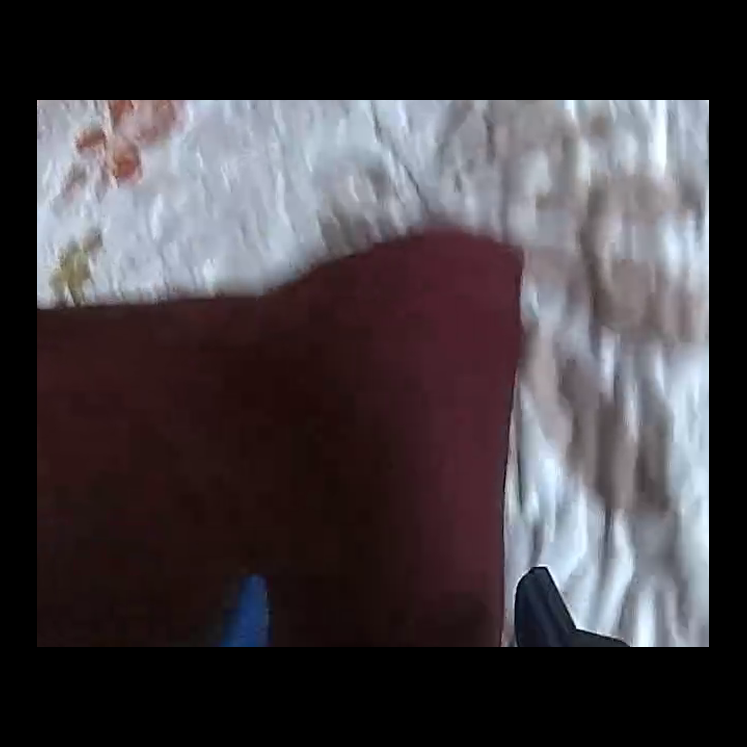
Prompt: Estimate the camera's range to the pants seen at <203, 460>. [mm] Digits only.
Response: 211

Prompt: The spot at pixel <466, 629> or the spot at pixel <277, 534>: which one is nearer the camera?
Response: spot at pixel <466, 629>

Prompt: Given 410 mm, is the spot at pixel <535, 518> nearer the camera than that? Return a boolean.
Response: true

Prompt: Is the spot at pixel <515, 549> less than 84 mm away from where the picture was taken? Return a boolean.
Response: false

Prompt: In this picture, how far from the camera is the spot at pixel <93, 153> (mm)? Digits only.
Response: 446

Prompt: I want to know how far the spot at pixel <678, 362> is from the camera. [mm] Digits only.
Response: 162

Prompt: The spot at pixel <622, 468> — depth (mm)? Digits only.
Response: 160

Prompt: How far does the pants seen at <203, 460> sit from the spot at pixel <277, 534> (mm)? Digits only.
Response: 44

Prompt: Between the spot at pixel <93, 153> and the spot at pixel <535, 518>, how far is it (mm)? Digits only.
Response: 439

